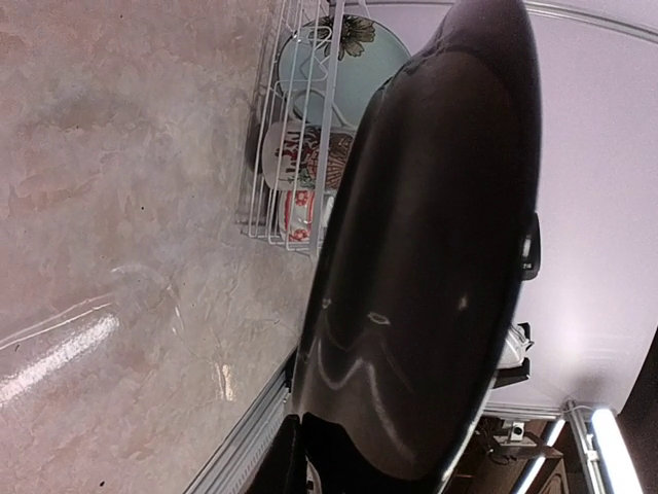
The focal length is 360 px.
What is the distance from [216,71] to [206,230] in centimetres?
17.8

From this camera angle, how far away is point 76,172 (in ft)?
0.704

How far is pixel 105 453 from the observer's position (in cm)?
24.6

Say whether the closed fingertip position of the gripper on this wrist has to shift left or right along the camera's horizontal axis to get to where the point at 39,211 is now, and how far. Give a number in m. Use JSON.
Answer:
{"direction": "left", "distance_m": 0.195}

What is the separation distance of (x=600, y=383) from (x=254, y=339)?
36.79 inches

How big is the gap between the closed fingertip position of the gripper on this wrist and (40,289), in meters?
0.224

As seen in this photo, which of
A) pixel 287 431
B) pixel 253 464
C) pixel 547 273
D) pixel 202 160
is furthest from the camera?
pixel 547 273

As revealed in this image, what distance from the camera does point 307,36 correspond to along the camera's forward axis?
46.4 centimetres

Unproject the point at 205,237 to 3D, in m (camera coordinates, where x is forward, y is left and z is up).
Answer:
(0.386, 0.138, 0.012)

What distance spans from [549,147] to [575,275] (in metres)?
0.307

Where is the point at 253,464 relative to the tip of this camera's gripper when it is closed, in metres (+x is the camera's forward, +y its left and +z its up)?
(0.447, 0.133, -0.322)

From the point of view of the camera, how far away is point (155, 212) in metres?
0.306

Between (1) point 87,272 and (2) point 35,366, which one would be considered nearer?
(2) point 35,366

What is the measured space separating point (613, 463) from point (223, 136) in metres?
0.972

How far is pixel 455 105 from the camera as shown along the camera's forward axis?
69 mm

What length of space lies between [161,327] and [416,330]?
0.323 meters

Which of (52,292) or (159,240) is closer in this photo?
(52,292)

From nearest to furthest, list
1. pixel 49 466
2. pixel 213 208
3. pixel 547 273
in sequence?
pixel 49 466 < pixel 213 208 < pixel 547 273

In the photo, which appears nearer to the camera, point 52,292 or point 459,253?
point 459,253

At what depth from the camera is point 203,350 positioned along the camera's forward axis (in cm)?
39.9

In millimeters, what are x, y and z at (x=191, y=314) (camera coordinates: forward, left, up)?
(374, 151, -73)

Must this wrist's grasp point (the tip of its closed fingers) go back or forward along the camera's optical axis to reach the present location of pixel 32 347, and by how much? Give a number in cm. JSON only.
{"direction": "forward", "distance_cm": 9.1}

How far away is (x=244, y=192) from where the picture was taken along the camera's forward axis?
1.506 feet

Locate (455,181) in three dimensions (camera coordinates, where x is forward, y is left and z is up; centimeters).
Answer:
(6.6, -2.4, 1.3)

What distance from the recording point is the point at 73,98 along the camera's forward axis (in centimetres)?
19.7

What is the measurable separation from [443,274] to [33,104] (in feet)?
0.838

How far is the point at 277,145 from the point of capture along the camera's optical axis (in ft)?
1.396
